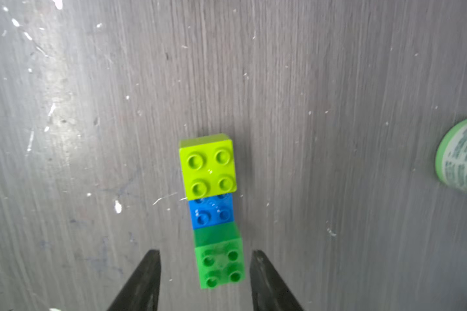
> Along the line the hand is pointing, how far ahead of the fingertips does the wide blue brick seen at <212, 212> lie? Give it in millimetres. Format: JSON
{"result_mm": 52}
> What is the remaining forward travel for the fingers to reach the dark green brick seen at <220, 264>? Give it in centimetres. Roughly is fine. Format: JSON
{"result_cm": 3}
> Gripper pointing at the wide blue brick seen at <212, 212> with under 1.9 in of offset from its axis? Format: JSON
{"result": true}
